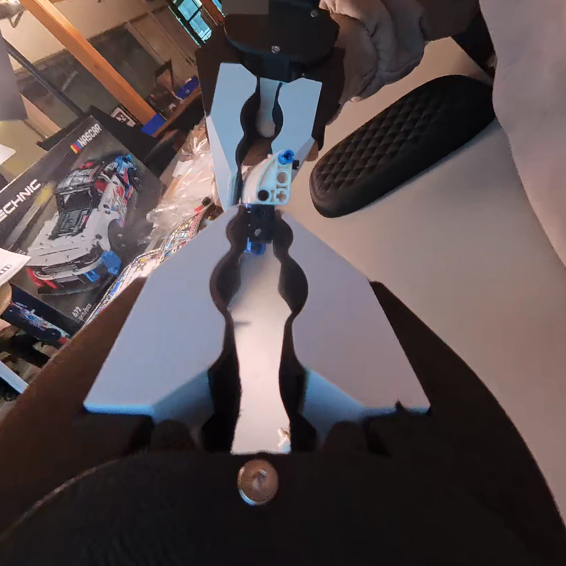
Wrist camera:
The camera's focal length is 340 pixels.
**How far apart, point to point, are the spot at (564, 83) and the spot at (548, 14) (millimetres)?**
About 31 millimetres.

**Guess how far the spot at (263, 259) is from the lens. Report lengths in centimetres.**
About 38.3 centimetres.

